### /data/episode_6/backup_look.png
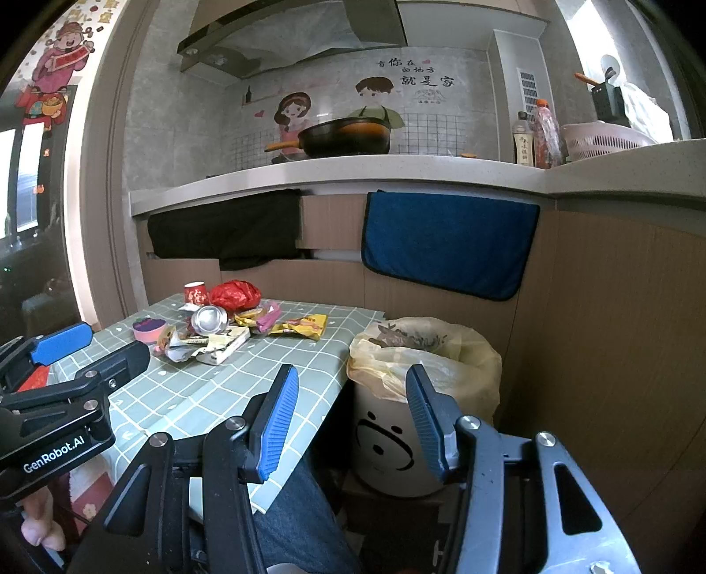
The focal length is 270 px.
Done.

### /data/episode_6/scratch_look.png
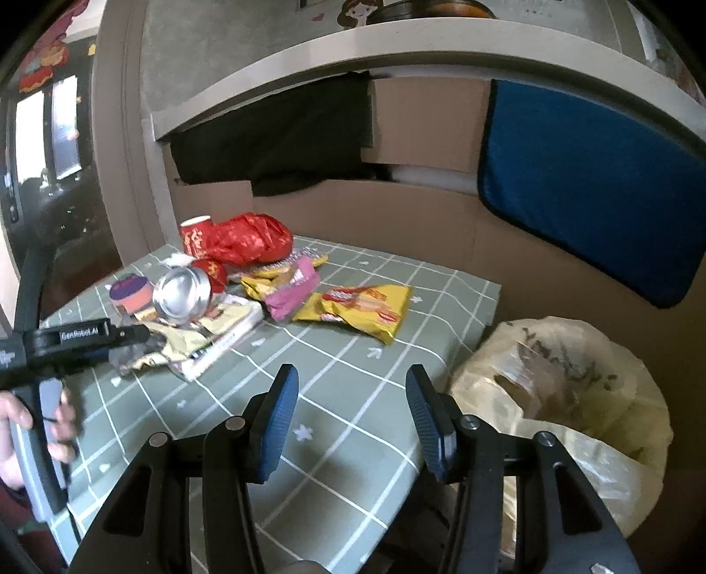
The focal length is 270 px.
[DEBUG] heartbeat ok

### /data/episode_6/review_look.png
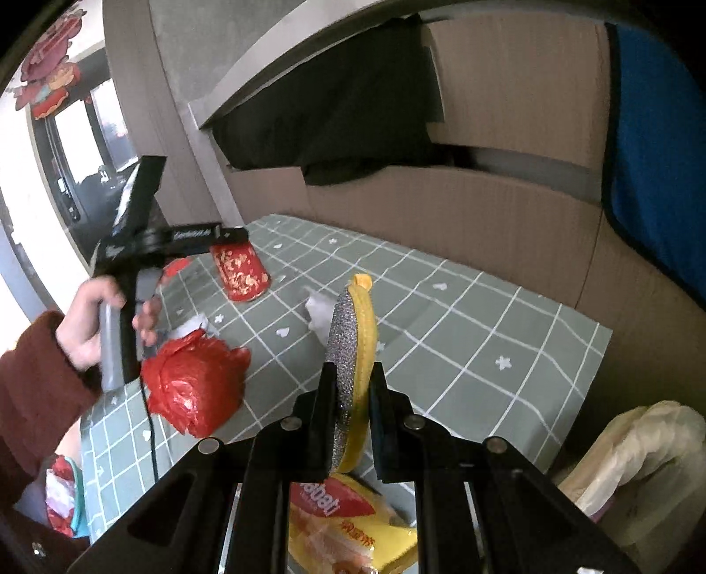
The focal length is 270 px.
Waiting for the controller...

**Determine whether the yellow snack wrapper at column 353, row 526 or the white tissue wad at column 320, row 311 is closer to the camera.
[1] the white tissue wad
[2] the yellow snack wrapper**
[2] the yellow snack wrapper

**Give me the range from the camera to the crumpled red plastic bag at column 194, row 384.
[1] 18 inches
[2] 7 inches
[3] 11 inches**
[2] 7 inches

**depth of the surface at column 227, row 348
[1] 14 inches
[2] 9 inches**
[2] 9 inches

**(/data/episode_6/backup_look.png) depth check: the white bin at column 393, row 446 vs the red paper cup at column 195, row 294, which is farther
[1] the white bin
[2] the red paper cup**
[2] the red paper cup

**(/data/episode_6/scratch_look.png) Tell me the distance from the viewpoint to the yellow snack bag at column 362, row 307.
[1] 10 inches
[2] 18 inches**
[1] 10 inches

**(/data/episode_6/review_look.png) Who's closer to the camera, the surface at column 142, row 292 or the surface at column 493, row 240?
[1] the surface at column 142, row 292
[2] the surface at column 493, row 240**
[1] the surface at column 142, row 292

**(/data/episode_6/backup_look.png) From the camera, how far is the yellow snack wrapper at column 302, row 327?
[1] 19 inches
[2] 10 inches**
[1] 19 inches

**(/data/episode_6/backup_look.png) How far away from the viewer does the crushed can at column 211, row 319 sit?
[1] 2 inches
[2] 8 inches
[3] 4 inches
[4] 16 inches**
[4] 16 inches

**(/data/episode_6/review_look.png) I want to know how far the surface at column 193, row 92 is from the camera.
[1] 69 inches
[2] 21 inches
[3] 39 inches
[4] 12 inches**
[2] 21 inches

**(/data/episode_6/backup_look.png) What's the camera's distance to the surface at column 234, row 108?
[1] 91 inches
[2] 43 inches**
[2] 43 inches

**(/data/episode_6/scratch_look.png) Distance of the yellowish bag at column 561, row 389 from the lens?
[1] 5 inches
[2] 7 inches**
[2] 7 inches

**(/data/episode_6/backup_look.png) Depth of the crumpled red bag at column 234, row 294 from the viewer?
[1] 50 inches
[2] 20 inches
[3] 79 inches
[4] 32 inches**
[2] 20 inches

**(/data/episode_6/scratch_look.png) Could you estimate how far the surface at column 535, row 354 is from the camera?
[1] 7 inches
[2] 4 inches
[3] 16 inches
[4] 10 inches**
[1] 7 inches

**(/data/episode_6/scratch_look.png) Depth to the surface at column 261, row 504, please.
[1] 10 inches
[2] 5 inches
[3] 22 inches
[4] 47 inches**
[2] 5 inches

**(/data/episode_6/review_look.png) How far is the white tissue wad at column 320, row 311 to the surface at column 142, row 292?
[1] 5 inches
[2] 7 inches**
[2] 7 inches

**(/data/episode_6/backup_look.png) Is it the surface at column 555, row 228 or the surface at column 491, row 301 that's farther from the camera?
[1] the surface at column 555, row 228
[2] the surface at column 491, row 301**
[2] the surface at column 491, row 301

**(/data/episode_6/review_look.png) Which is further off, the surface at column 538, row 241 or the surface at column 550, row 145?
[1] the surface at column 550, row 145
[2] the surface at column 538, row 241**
[2] the surface at column 538, row 241

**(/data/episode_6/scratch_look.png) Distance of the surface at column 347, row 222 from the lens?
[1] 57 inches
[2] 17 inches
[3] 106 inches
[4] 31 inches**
[2] 17 inches

